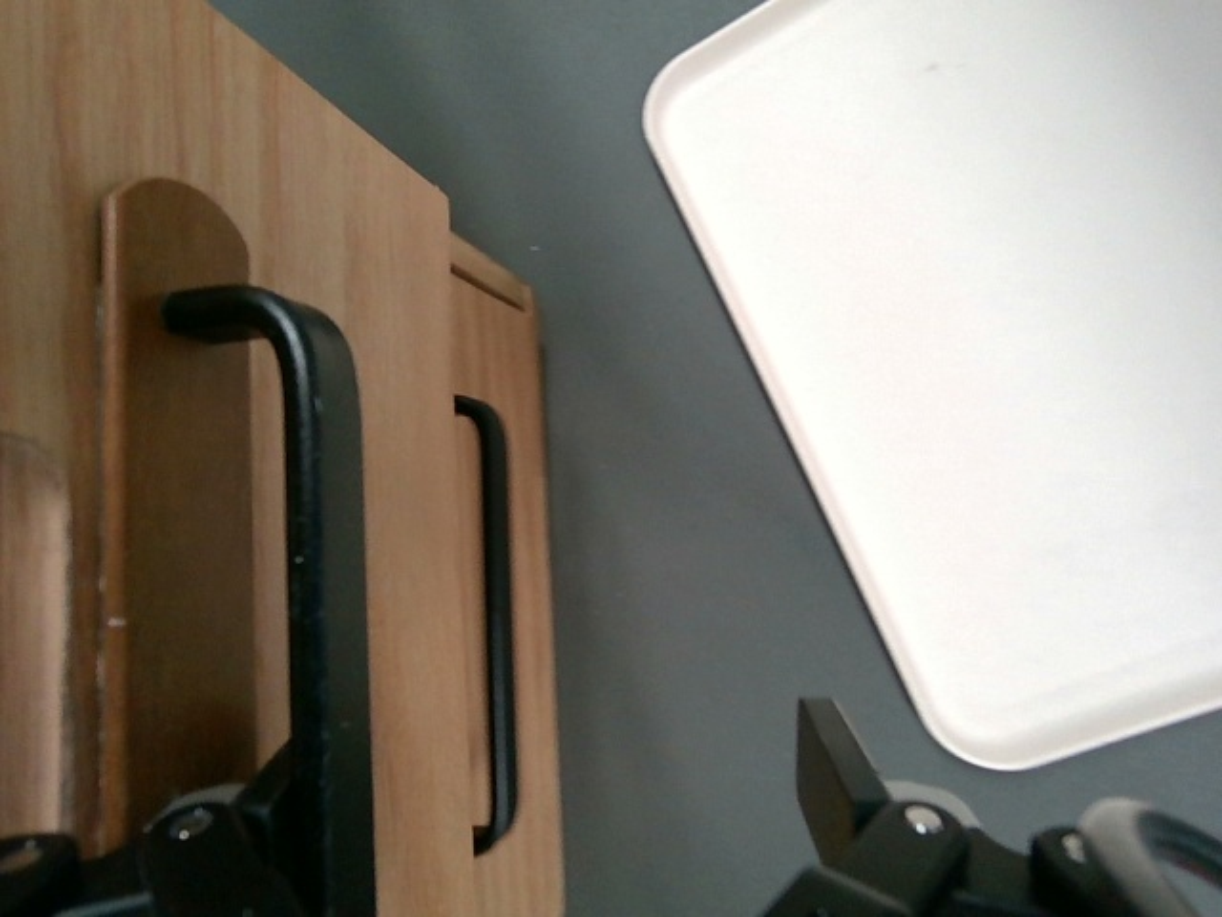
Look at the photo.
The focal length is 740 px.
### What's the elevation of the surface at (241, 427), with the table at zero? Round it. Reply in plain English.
The surface at (241, 427) is 10 inches above the table.

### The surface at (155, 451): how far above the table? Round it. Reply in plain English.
Measured up from the table, the surface at (155, 451) is at 11 inches.

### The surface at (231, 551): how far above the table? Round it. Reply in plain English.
Relative to the table, the height of the surface at (231, 551) is 10 inches.

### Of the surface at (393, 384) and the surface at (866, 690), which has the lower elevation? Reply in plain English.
Of the surface at (393, 384) and the surface at (866, 690), the surface at (866, 690) is lower.

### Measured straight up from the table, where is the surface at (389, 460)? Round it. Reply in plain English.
Relative to the table, the height of the surface at (389, 460) is 8 inches.

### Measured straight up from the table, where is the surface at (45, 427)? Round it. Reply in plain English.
The surface at (45, 427) is 11 inches above the table.

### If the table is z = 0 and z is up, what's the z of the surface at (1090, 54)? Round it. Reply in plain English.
Relative to the table, the height of the surface at (1090, 54) is 0 inches.

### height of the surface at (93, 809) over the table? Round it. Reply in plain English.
Measured up from the table, the surface at (93, 809) is at 11 inches.

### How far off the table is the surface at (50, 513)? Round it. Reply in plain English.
Relative to the table, the height of the surface at (50, 513) is 11 inches.

